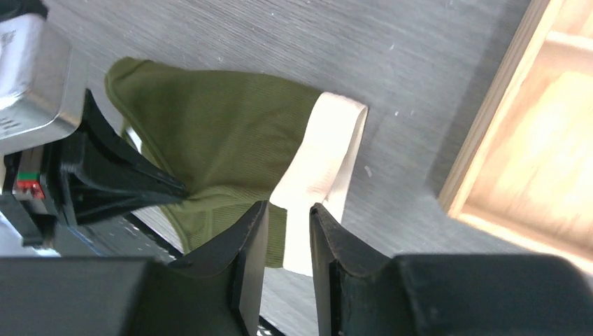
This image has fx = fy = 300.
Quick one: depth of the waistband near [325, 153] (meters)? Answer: 0.231 m
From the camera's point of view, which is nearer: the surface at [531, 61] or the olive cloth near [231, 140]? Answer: The surface at [531, 61]
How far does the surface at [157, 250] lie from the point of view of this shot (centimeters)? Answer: 32.9 cm
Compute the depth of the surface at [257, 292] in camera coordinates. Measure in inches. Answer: 4.3 in
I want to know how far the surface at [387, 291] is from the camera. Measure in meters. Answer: 0.040 m
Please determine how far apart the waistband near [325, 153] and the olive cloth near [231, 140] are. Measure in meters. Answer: 0.090 m
